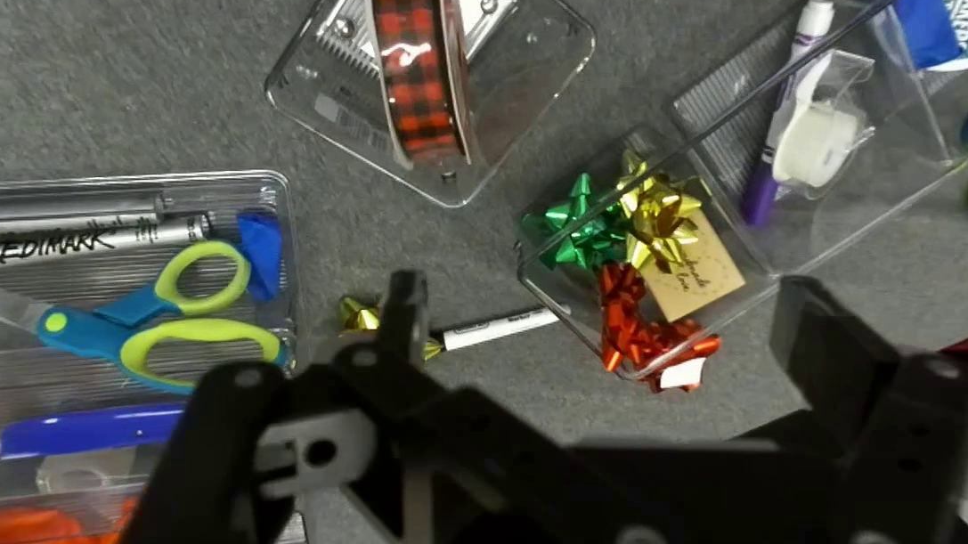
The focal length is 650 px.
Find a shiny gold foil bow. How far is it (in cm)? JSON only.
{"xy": [656, 204], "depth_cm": 35.9}
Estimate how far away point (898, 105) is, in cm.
35.9
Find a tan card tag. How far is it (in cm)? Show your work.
Pixel: (708, 278)
Edges: (649, 288), (723, 245)
Span in pixels = sqrt((723 - 649)^2 + (288 - 245)^2) = 86 px
Real span ≈ 5.0 cm
Distance = focal length * real span / span in pixels = 650 * 5.0 / 86 = 37.8 cm
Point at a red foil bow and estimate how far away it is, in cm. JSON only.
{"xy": [640, 340], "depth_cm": 39.4}
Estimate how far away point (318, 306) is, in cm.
41.6
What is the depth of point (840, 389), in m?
0.133
